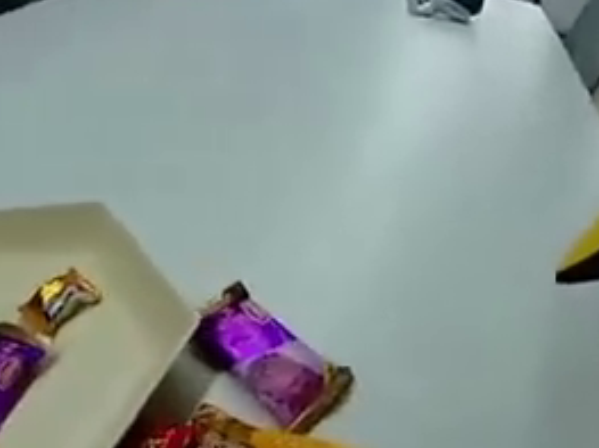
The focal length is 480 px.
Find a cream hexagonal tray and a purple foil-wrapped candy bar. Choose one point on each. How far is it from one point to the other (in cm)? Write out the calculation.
Cream hexagonal tray: at (119, 349), depth ≈ 23.5 cm
Purple foil-wrapped candy bar: at (240, 337), depth ≈ 22.6 cm
Offset across the image ≈ 6.1 cm
Depth offset = 23.5 - 22.6 = 0.9 cm
Total distance = √(offset across the image² + depth offset²) = √(6.1² + 0.9²) = 6.2 cm
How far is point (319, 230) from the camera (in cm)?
31.2
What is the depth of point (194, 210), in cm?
32.8
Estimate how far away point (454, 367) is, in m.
0.23
